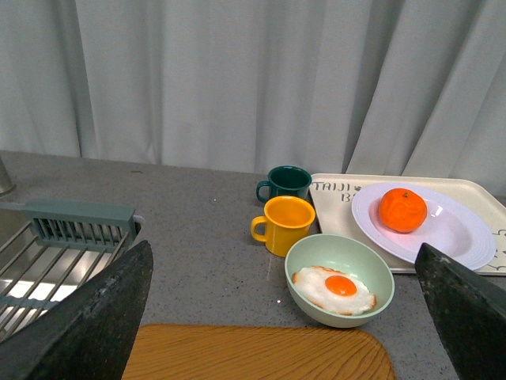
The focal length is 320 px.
fingertip line-up move for the pale green bowl near x=337, y=252 (cm; positive means right and up): [+11.1, -22.8]
fingertips to the pale green bowl near x=337, y=252 along approach axis (cm): 26.6
